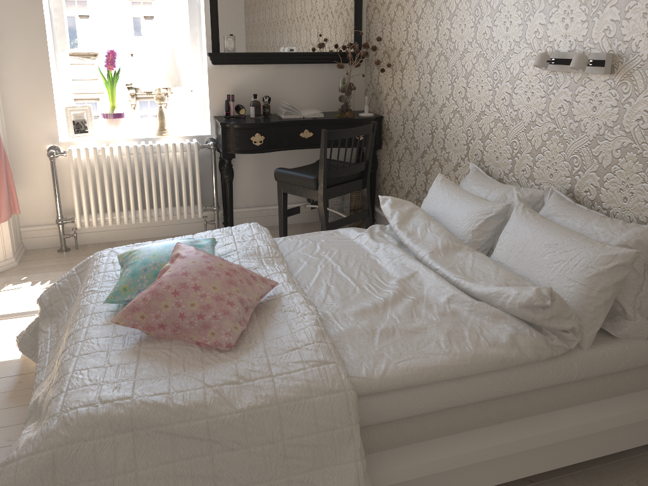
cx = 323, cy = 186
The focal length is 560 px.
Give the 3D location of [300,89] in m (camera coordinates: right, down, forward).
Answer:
(-0.16, -0.69, 3.94)

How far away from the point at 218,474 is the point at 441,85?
91.0 inches

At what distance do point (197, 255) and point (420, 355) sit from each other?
2.34 feet

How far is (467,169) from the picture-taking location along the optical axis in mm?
2843

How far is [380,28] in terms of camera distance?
12.3ft

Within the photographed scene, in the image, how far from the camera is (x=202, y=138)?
12.5 ft

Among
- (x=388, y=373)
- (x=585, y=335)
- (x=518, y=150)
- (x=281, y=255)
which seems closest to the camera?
(x=388, y=373)

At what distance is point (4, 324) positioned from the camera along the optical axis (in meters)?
2.67

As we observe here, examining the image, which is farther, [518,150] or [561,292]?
[518,150]

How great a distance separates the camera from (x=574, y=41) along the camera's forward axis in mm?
2070

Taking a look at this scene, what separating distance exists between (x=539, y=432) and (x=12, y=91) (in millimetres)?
3356

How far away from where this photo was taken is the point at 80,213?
3567 mm

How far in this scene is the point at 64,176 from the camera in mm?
3604

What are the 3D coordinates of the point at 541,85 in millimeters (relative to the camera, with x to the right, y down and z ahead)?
(881, -410, 2263)

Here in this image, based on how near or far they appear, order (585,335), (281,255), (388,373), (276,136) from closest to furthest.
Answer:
1. (388,373)
2. (585,335)
3. (281,255)
4. (276,136)

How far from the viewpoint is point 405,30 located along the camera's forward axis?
3.39 m

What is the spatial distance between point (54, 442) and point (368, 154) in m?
2.40

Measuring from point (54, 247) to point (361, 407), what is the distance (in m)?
2.94

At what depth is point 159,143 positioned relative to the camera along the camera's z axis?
3.61m

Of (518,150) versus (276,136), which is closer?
(518,150)

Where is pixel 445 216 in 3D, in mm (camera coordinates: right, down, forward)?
(517, 125, 2384)

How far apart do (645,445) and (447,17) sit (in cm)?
208

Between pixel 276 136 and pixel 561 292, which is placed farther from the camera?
pixel 276 136
